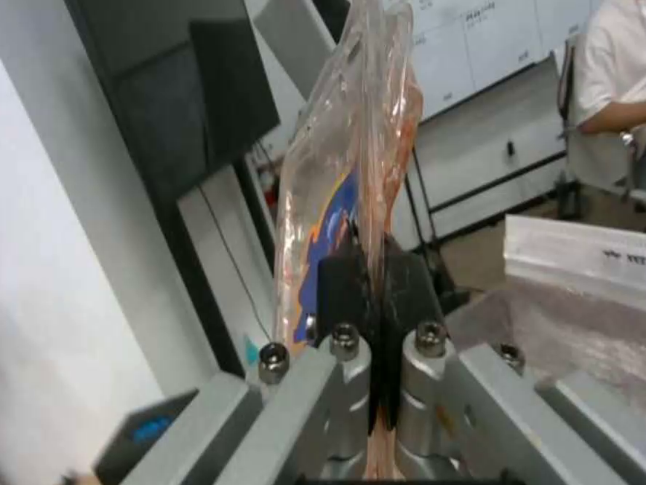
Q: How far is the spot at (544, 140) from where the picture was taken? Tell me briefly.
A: Somewhere near 2.9 m.
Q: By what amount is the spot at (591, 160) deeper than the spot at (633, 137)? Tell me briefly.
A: I'd say 0.2 m.
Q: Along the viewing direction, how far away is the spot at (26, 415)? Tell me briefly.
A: Estimated at 0.9 m.
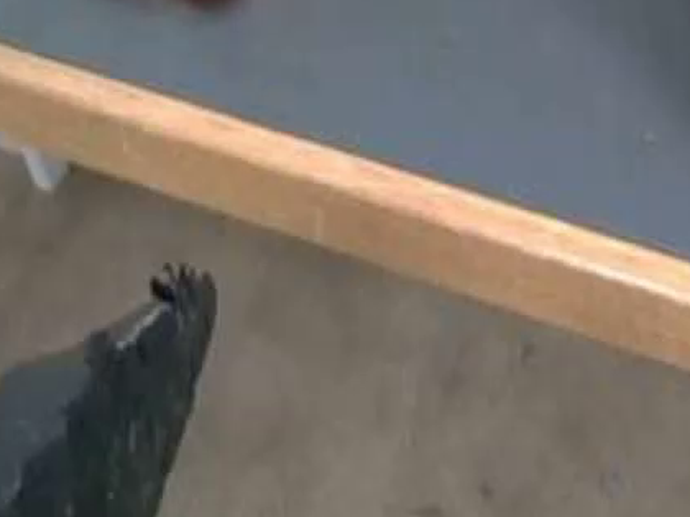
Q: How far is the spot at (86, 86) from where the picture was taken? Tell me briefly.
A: Somewhere near 0.3 m.
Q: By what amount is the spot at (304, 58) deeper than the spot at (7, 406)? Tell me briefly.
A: I'd say 0.2 m.
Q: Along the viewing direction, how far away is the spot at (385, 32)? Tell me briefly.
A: Estimated at 0.3 m.
